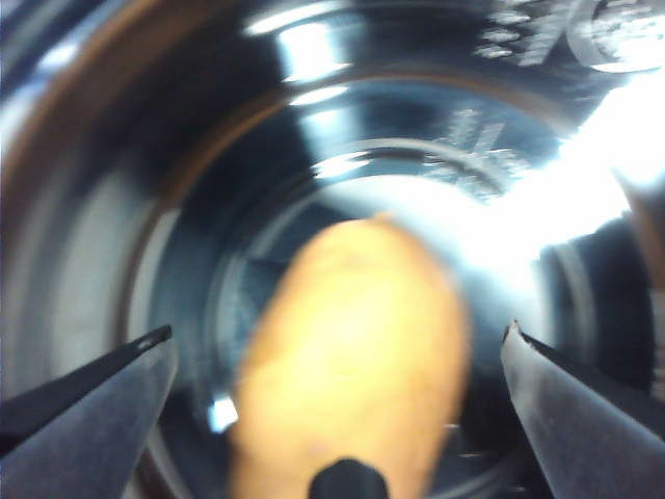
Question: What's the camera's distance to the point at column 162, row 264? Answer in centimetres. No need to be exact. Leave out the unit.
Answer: 17

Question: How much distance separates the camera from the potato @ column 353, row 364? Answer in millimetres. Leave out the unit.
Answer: 111

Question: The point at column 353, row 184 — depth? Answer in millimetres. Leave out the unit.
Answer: 199

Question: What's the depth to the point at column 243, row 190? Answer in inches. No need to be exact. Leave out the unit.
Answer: 7

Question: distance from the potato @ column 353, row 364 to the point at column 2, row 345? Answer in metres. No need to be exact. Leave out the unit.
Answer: 0.09

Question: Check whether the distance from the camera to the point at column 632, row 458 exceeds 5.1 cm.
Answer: Yes

